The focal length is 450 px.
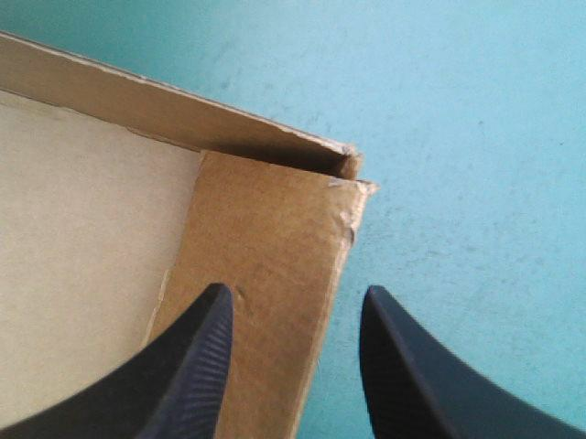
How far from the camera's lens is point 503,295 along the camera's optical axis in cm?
25.1

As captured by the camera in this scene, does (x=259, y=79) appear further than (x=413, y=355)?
Yes

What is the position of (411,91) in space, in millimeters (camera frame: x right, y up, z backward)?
(64, 58, -244)

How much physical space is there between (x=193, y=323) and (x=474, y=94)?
209 mm

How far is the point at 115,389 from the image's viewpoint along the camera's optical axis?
72 mm

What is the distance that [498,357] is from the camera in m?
0.251

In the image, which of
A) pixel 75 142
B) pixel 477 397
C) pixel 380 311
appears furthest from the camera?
pixel 75 142

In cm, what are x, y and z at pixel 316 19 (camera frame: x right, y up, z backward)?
(1.3, 9.5, -24.0)

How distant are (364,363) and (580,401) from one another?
21.3 centimetres

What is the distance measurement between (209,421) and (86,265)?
0.161 meters

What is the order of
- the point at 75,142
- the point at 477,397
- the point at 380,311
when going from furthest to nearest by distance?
the point at 75,142 → the point at 380,311 → the point at 477,397

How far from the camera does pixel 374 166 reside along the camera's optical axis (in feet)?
0.803

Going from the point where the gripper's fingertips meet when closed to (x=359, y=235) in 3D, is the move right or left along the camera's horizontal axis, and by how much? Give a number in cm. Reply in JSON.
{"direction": "right", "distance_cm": 3.5}

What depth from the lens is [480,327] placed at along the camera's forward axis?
0.250 metres

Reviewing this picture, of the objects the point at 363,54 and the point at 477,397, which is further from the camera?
the point at 363,54

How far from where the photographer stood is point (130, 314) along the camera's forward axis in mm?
234

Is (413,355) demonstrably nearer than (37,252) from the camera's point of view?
Yes

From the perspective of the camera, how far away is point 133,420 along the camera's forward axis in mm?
62

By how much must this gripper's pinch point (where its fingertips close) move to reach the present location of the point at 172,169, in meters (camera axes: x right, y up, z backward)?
(-0.062, 0.047, -0.108)

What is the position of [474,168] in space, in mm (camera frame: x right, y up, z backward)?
(99, 16, -247)

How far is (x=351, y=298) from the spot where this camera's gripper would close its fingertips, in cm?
13.0

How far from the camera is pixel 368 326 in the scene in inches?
4.31

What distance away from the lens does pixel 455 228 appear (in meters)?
0.248

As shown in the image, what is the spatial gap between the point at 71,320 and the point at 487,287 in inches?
8.67

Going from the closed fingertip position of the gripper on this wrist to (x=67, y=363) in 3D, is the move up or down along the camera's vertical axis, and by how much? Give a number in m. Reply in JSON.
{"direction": "down", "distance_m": 0.052}

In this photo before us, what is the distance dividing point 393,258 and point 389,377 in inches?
6.25

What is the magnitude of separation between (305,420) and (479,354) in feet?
0.334
